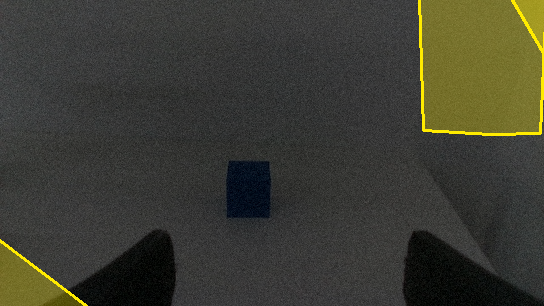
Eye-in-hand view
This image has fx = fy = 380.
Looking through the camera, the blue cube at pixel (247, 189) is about 43 cm away.
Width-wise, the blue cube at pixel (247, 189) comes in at 5 cm.
